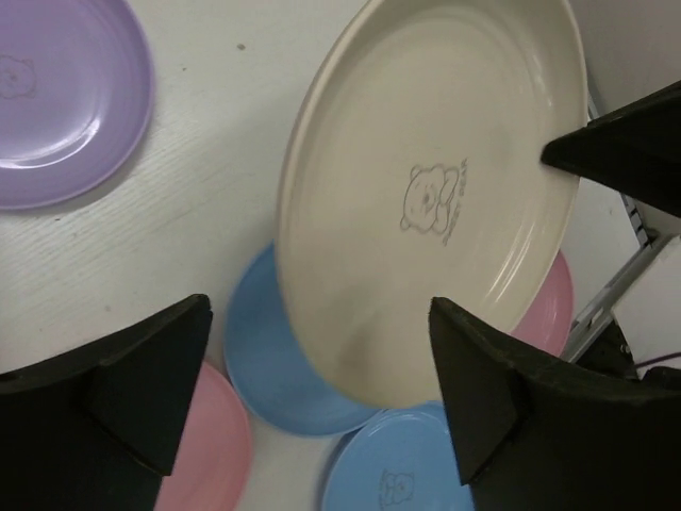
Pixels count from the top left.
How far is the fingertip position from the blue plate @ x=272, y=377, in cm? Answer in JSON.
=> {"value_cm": 25.5}
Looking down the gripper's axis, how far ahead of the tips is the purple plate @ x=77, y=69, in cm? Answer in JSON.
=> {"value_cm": 22.8}
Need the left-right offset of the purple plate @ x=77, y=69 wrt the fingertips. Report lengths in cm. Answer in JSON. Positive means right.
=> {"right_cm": -19.1}
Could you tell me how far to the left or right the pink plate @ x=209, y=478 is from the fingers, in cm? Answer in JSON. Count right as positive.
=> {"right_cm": -10.2}
